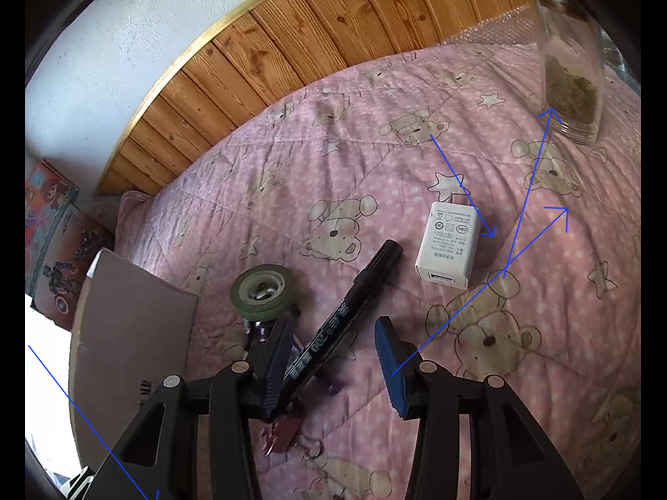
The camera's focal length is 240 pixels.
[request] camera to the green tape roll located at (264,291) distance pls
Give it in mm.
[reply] 163 mm
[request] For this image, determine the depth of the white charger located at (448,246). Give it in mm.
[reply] 111 mm
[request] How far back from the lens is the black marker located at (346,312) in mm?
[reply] 127 mm
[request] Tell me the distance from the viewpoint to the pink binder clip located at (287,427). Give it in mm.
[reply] 116 mm
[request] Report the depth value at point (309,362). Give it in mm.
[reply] 120 mm
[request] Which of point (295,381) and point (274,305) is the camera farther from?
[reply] point (274,305)
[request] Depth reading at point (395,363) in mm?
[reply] 81 mm
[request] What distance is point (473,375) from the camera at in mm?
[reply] 92 mm
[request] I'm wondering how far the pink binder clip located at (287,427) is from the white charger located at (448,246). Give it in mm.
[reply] 139 mm
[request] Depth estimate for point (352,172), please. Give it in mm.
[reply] 194 mm
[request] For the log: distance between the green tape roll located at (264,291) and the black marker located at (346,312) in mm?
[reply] 67 mm
